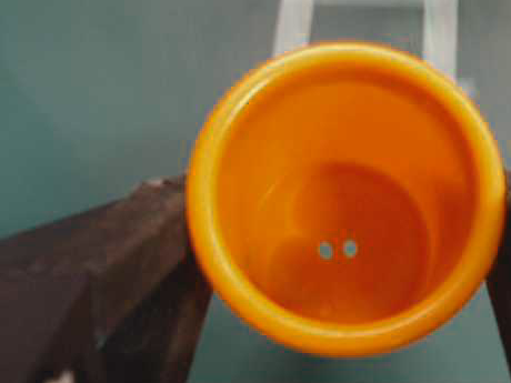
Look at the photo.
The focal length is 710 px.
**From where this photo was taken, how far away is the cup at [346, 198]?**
~0.158 meters

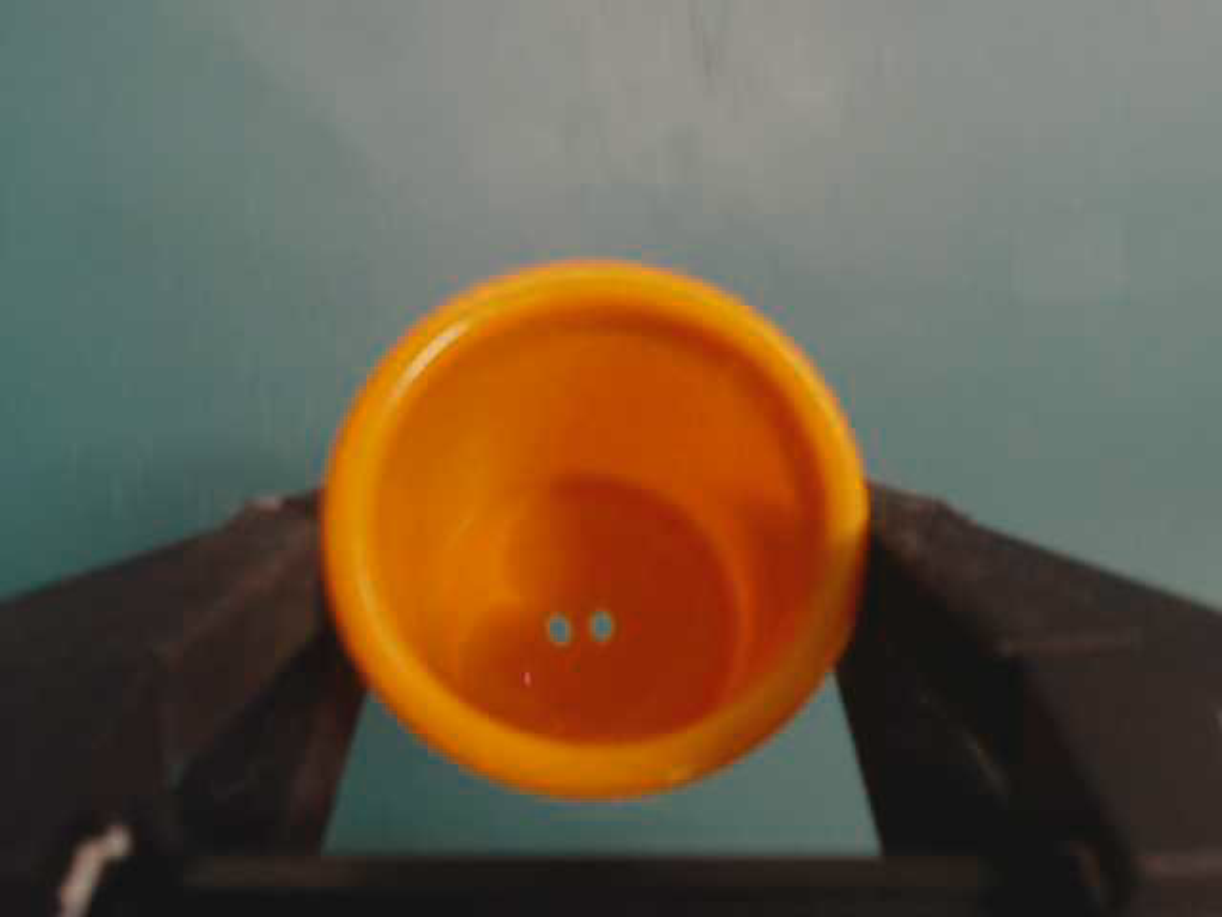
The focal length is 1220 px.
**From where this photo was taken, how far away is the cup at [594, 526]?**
~0.157 meters

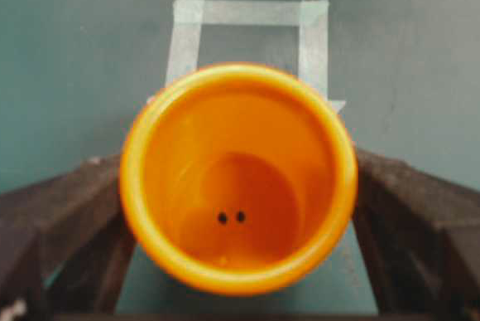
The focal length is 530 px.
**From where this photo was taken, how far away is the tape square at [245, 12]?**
~0.207 meters

